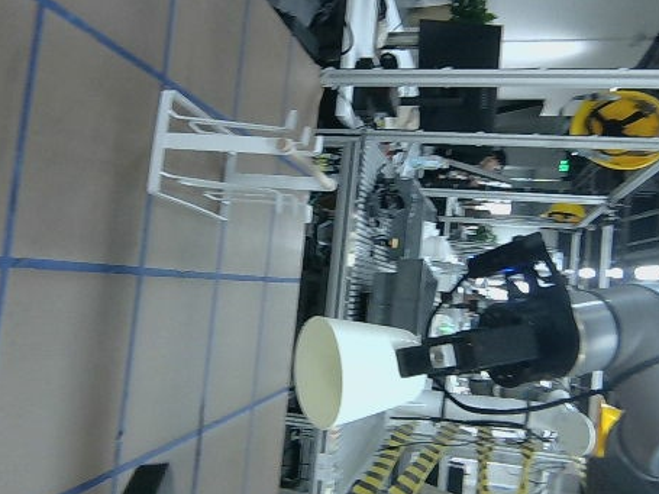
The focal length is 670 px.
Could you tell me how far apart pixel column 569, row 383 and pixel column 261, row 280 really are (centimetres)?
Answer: approx. 75.8 centimetres
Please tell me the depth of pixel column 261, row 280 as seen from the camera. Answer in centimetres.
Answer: approx. 125.8 centimetres
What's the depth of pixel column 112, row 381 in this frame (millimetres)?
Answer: approx. 776 millimetres
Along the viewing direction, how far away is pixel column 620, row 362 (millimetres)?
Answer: approx. 591 millimetres
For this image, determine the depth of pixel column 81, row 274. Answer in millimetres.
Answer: approx. 701 millimetres
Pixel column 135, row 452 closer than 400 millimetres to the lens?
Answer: no
